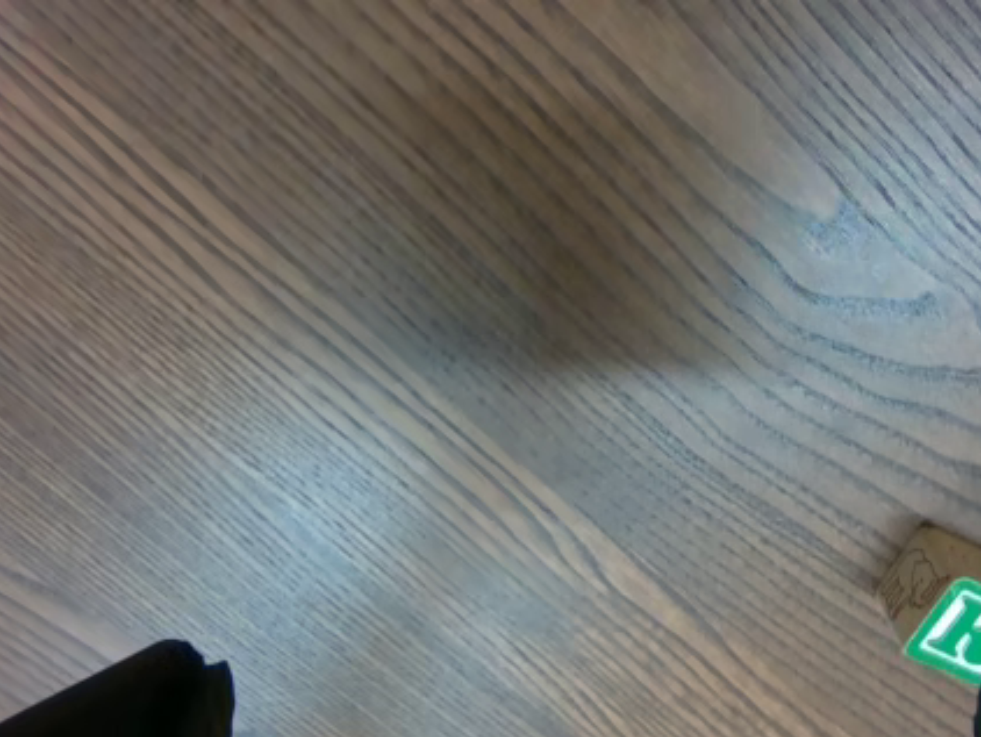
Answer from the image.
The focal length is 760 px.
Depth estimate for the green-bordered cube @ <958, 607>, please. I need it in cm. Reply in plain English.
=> Depth: 21.4 centimetres.
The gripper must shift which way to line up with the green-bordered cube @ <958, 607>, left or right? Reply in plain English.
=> Right, judging by the image.
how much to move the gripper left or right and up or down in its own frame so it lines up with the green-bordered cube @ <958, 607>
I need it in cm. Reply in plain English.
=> It's 10.9 centimetres right and 7.0 centimetres down in the gripper's frame.
